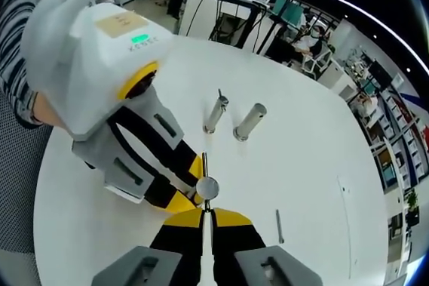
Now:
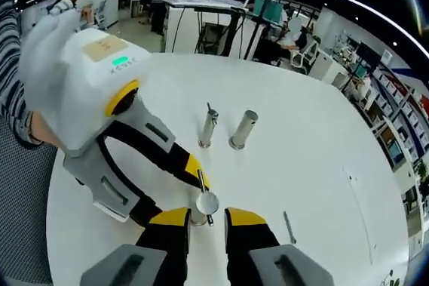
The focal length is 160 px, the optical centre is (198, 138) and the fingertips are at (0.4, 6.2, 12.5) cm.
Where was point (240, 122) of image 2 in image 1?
[248, 113]
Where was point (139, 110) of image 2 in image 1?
[150, 98]
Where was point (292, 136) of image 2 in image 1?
[294, 136]
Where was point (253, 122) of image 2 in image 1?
[261, 116]
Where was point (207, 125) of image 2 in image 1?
[215, 111]
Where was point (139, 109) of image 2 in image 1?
[150, 97]
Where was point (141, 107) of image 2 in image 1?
[153, 95]
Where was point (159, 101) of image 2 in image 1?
[170, 82]
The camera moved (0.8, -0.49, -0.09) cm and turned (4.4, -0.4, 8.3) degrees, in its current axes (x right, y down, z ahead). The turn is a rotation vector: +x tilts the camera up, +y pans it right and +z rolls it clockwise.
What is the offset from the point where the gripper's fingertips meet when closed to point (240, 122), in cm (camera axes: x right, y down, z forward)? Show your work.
In image 1: (248, 113)
Lens distortion: small
Without the rotation = (248, 113) rotated by (-4.4, 0.4, -8.3) degrees = (245, 118)
Shift in x = 245 − 240 = 5 px, too small to triangulate
Estimated depth ≈ 21.7 cm
Right of the camera ≈ 5.9 cm
Down from the camera ≈ -2.3 cm
Offset = (right, down, depth) − fingertips = (5.9, -2.3, 21.7) − (0.4, 6.2, 12.5) = (5.5, -8.5, 9.2) cm
Between the fingers? no
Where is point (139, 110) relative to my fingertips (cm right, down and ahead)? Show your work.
In image 1: (150, 98)
Lens distortion: small
Without the rotation = (150, 98) rotated by (-4.4, 0.4, -8.3) degrees = (148, 118)
Shift in x = 148 − 139 = 9 px, too small to triangulate
Estimated depth ≈ 13.7 cm
Right of the camera ≈ -5.4 cm
Down from the camera ≈ -2.5 cm
Offset = (right, down, depth) − fingertips = (-5.4, -2.5, 13.7) − (0.4, 6.2, 12.5) = (-5.8, -8.7, 1.2) cm
Between the fingers? no
